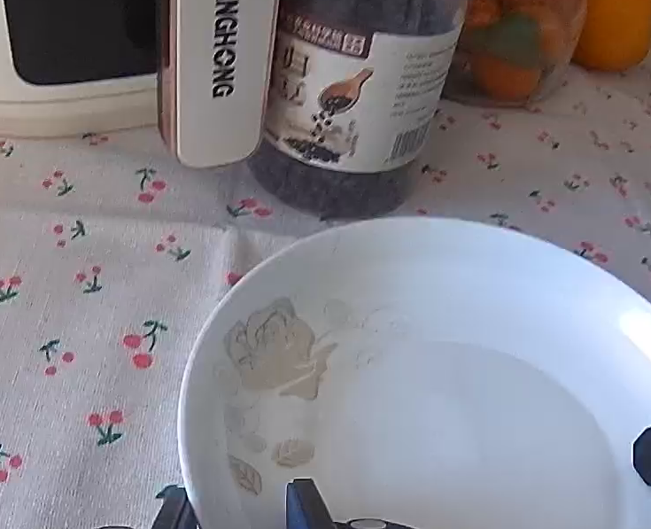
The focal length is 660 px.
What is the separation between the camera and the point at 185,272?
0.743 ft

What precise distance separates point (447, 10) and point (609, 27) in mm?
240

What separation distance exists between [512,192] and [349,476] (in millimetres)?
169

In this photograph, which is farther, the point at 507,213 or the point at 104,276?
the point at 507,213

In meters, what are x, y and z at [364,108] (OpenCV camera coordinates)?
(0.014, -0.053, 0.222)

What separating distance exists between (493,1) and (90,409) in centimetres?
27.4

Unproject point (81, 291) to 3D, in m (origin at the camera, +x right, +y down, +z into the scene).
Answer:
(-0.083, 0.008, 0.214)

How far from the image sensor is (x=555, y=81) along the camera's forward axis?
0.360 metres

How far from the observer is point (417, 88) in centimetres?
22.3

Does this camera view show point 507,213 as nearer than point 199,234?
No

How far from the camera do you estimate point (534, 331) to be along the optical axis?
215mm

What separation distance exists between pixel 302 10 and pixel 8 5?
0.108m

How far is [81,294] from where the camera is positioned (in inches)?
8.40

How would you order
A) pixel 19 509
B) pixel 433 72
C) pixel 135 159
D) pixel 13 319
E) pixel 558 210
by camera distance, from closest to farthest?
pixel 19 509
pixel 13 319
pixel 433 72
pixel 135 159
pixel 558 210

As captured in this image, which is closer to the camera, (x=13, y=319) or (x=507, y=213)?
(x=13, y=319)

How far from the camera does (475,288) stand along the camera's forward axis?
0.710 ft

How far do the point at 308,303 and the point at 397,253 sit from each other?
0.114 feet

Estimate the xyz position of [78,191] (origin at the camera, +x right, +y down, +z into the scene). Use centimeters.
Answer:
(-9.6, -3.0, 24.6)

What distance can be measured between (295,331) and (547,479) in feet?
0.294

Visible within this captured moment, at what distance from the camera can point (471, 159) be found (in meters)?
0.307

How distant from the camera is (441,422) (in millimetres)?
195

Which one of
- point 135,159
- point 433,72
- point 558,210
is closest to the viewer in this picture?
point 433,72

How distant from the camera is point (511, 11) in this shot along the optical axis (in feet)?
1.057
